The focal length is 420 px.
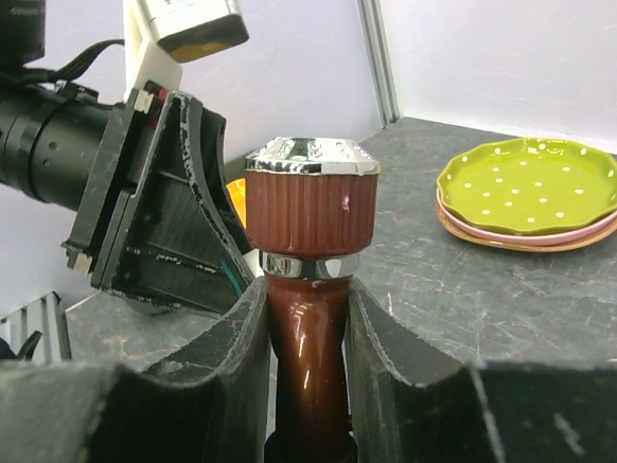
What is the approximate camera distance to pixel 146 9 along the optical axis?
0.182 metres

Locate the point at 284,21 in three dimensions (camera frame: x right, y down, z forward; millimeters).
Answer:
(-42, -368, 721)

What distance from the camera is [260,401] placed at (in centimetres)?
9.5

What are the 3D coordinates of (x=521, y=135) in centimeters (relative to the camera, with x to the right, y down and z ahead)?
(34.1, -15.5, 65.4)

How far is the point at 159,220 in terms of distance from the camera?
0.199 m

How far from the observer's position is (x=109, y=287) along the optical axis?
7.63 inches

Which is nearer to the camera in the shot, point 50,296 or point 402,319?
point 402,319

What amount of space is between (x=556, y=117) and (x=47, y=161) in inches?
25.75

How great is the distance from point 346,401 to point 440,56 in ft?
2.427

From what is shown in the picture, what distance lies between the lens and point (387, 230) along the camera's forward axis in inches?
21.41

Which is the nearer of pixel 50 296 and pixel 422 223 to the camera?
pixel 422 223

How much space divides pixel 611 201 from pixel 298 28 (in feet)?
1.871

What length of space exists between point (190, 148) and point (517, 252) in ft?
1.260

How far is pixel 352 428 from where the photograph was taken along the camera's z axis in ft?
0.374

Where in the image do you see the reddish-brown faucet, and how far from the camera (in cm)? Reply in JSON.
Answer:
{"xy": [310, 212], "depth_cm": 10.2}

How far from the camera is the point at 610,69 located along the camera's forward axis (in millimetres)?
516

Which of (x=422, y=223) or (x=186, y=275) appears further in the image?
(x=422, y=223)

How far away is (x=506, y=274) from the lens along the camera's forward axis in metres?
0.423
